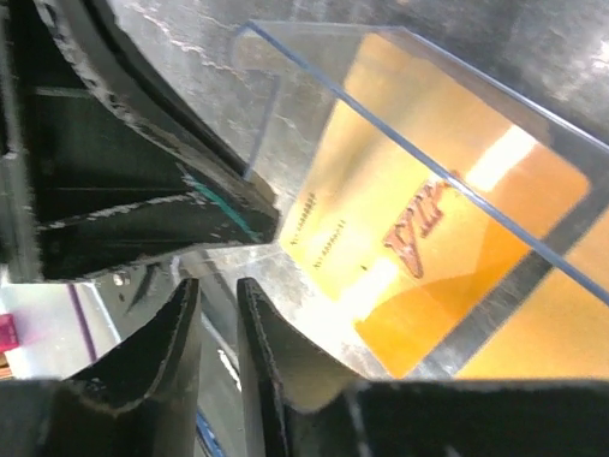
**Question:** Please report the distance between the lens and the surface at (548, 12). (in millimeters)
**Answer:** 139mm

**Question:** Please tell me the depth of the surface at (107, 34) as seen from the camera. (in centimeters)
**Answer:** 13.0cm

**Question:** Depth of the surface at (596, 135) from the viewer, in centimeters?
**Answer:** 13.8cm

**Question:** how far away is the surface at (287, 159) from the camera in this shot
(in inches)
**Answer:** 8.5in

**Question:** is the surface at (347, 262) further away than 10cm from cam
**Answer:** yep

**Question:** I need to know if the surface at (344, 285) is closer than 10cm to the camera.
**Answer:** nope

